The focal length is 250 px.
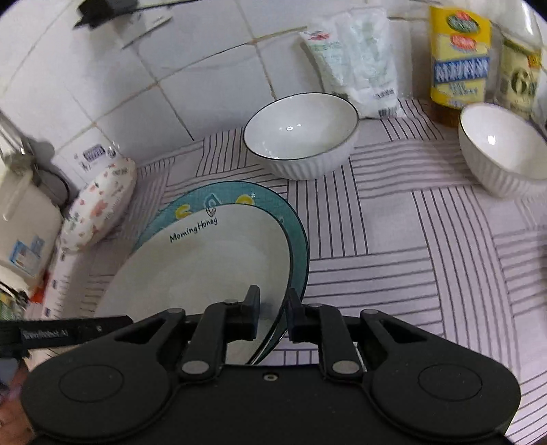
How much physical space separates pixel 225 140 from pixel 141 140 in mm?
164

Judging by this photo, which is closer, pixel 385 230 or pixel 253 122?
pixel 385 230

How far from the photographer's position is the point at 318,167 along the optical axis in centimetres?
22.3

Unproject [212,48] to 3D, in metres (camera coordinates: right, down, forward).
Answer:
(-0.073, -0.240, 0.259)

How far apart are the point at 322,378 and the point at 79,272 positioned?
441 mm

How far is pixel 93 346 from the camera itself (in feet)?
0.18

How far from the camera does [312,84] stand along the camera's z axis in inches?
12.11

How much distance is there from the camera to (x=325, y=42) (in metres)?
0.22

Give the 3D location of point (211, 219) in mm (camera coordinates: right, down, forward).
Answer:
(-54, -14, 232)

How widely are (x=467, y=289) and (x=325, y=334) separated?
0.591 feet

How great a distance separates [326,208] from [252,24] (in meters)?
0.24

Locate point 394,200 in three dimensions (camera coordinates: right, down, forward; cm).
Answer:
(12.3, -3.4, 23.1)

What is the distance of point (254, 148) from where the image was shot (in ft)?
0.84

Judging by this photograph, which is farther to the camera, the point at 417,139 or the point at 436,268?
the point at 417,139

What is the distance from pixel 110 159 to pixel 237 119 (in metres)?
0.27

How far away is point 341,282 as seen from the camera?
0.21 m

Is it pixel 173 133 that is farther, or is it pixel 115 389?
pixel 173 133

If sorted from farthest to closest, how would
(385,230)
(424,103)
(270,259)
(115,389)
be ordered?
(424,103) > (385,230) > (270,259) > (115,389)

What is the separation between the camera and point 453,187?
21.5cm

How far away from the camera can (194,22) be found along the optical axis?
0.733 feet

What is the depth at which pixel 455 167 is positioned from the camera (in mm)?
224

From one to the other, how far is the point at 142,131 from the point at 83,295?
28.6 cm

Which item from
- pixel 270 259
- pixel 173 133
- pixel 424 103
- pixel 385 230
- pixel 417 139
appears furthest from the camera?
pixel 173 133
